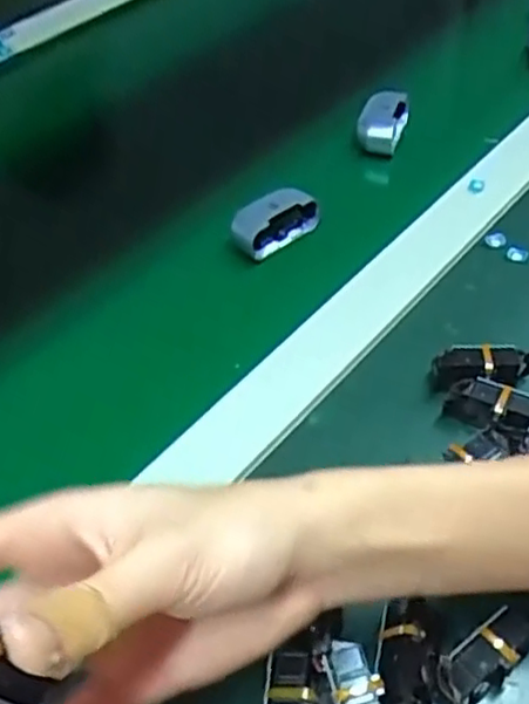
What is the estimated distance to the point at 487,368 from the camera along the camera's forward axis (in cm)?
40.2

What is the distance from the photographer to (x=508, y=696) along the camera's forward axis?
297 millimetres

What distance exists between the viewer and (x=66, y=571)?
249 mm

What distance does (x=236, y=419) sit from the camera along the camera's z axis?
1.391ft

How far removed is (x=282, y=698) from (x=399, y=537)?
0.260 ft

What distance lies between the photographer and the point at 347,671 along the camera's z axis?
0.960 ft

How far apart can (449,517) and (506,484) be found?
2.6 cm

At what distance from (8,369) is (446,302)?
0.984 feet

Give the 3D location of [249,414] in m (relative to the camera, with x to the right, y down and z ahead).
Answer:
(-0.008, 0.035, 0.427)

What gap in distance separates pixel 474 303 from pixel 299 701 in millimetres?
280

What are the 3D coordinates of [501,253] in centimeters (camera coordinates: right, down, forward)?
(15.1, -6.2, 49.7)

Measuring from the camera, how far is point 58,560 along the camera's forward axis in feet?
0.813

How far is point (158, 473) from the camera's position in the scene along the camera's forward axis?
40.9cm

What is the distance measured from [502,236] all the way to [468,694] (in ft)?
1.017

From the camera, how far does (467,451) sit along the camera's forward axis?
1.194 feet

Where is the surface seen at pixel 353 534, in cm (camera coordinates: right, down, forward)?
(3.1, 6.4, 26.5)

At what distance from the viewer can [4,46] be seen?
0.722 meters

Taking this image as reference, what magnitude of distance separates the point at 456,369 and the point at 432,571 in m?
0.152
